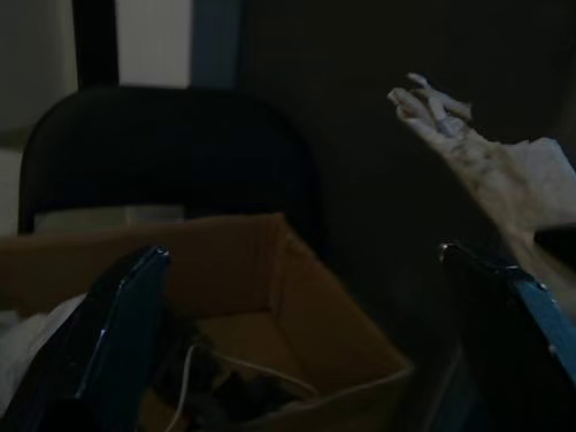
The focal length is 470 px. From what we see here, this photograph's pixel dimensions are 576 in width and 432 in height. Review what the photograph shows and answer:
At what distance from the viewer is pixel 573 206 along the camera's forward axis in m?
0.240

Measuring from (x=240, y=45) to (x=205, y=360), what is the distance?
499 millimetres

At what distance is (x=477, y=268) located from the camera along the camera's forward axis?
0.308 ft

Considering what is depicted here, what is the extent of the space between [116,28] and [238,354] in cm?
55.3

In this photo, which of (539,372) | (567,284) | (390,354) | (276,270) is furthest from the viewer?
(276,270)

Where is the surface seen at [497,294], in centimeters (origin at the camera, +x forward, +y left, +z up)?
(8.6, -3.8, -1.4)

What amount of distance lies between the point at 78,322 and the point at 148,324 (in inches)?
0.80

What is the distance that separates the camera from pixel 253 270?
67.7 centimetres

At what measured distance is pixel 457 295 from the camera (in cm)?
10.7

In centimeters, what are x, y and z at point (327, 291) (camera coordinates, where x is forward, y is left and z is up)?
(56.1, -4.6, -8.8)

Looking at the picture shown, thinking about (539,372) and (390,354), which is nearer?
(539,372)

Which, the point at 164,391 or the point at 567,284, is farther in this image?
the point at 164,391

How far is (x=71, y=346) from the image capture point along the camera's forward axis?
71 millimetres

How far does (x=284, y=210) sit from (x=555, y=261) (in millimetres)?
464

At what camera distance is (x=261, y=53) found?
0.749m

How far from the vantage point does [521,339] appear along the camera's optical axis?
79mm

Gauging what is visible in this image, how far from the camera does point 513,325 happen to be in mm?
82

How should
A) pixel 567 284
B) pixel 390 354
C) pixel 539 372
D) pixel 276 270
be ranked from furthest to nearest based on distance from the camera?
pixel 276 270
pixel 390 354
pixel 567 284
pixel 539 372

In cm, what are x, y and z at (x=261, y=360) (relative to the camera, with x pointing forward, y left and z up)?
(62.9, 3.5, -19.0)

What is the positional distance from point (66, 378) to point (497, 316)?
0.073 metres

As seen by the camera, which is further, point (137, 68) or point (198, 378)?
point (137, 68)

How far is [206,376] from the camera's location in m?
0.536

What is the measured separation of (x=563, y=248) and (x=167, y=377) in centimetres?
43.4
